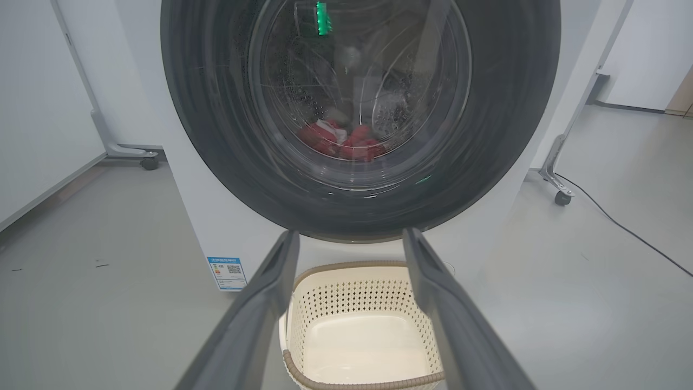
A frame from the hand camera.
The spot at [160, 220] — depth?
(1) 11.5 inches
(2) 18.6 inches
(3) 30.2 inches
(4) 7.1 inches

(3)

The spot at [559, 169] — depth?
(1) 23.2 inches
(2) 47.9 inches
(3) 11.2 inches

(2)

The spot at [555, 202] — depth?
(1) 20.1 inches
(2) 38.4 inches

(2)

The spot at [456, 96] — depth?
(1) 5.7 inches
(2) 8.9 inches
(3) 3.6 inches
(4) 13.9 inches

(4)

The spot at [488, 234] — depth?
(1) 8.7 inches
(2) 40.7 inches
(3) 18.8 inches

(3)

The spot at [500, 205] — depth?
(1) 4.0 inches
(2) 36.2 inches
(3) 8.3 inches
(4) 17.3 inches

(4)

